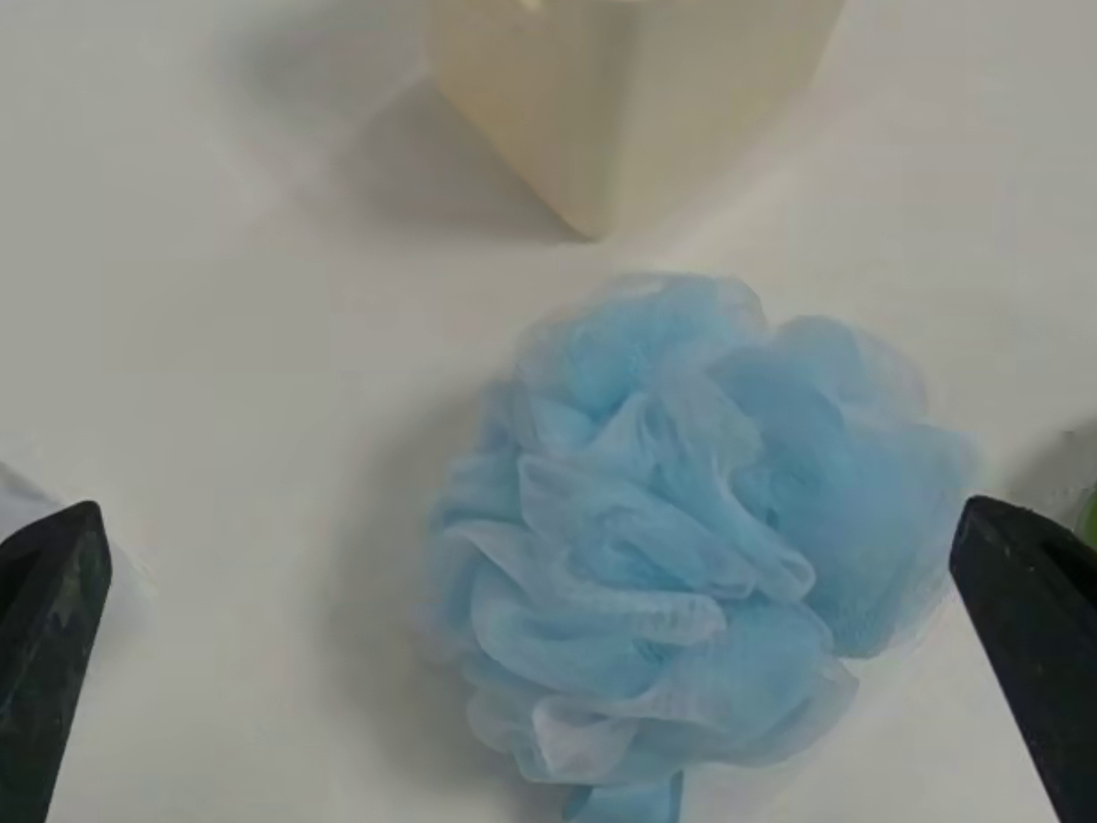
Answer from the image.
check: width of the pouf located at (693, 544) < 7 cm? Yes or no? -> No.
The pouf located at (693, 544) or the box located at (632, 76): which one is nearer the camera? -> The pouf.
Estimate how far the box located at (632, 76) lies from the pouf located at (693, 544) in the physical scene. Use cm. -> 12.9 cm.
